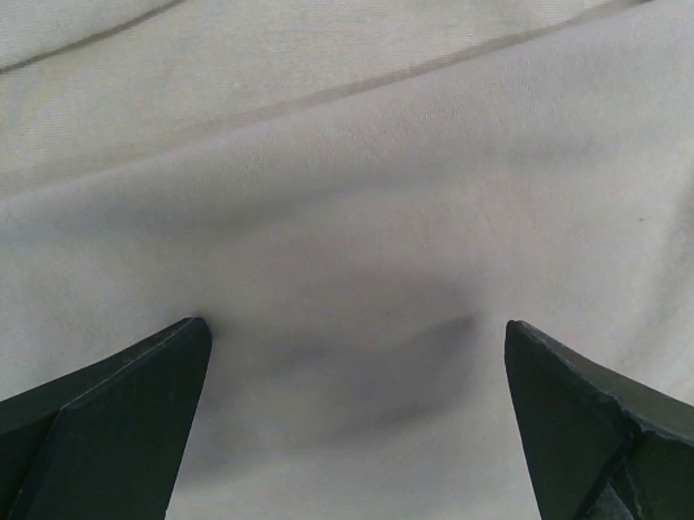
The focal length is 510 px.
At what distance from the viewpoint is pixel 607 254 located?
0.165m

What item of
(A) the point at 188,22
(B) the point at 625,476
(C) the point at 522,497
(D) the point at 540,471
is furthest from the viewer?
(C) the point at 522,497

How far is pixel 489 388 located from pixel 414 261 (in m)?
0.052

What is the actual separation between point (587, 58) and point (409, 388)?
0.392 feet

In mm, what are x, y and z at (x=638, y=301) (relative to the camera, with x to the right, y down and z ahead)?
(101, 14, 170)

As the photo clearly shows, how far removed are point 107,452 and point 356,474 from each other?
95 mm

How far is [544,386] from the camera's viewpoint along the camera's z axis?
0.111 metres

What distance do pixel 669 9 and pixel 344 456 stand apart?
17.8 centimetres

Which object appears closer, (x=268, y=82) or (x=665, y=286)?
(x=268, y=82)

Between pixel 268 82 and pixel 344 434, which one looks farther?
pixel 344 434

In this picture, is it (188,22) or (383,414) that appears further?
(383,414)

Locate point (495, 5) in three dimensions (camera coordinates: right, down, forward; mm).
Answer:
(44, -76, 146)

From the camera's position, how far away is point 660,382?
177mm

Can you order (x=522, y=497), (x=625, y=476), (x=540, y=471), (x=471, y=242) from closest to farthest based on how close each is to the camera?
(x=625, y=476) < (x=540, y=471) < (x=471, y=242) < (x=522, y=497)

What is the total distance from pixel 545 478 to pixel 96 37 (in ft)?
0.517

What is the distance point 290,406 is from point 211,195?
0.229 feet

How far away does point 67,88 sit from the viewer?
5.49 inches

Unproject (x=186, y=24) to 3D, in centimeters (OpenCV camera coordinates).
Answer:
(-4.4, -6.4, 13.9)

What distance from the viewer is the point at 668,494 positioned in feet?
0.208

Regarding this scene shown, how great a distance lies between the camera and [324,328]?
0.524 feet

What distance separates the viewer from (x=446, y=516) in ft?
0.583

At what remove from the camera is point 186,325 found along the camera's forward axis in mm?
138

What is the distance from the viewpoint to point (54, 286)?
14.9 centimetres
